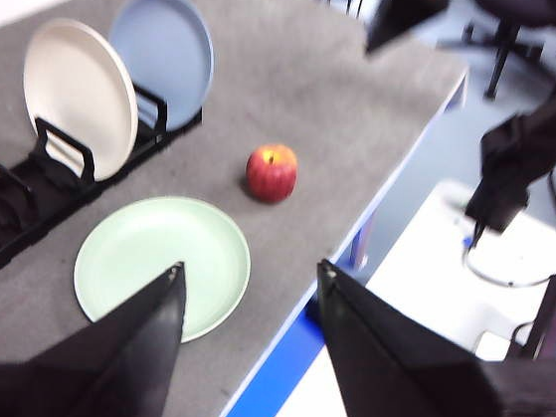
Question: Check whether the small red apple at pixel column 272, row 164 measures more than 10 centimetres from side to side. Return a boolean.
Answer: False

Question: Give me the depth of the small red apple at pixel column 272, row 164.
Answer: Its depth is about 59.8 centimetres.

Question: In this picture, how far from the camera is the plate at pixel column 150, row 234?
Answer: The plate at pixel column 150, row 234 sits about 57.2 centimetres away.

